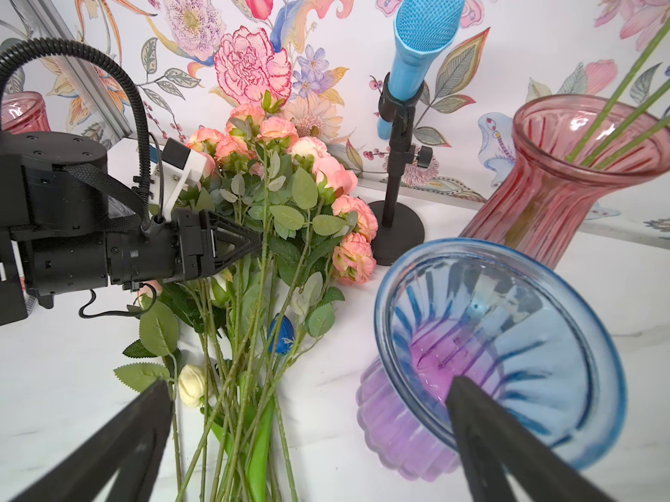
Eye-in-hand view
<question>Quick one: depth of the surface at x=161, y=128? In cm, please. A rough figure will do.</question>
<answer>64 centimetres</answer>
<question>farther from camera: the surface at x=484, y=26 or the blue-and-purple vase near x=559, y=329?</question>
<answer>The surface at x=484, y=26</answer>
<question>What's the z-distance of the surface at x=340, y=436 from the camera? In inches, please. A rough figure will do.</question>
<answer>12 inches</answer>
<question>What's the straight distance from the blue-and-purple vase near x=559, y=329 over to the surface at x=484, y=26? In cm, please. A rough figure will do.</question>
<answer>34 centimetres</answer>
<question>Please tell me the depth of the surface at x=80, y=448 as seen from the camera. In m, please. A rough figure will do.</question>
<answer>0.06 metres</answer>
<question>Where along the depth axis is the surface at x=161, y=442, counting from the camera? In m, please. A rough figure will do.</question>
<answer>0.09 metres</answer>
